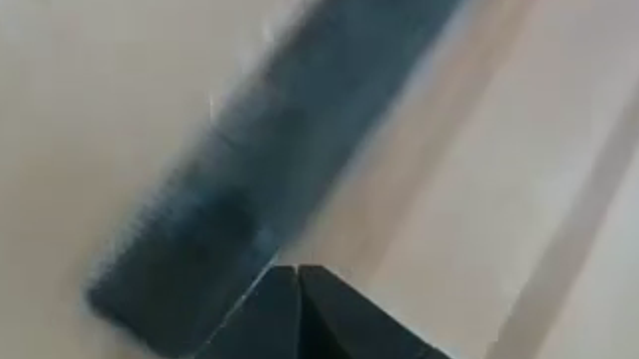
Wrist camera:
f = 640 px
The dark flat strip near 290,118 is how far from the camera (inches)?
5.7 inches
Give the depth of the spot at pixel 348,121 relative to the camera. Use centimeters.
15.1 centimeters
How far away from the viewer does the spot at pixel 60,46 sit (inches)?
4.7 inches
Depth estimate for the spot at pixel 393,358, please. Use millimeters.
73 millimeters
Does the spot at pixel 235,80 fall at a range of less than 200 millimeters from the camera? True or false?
True
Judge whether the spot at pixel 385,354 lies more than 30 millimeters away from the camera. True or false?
True
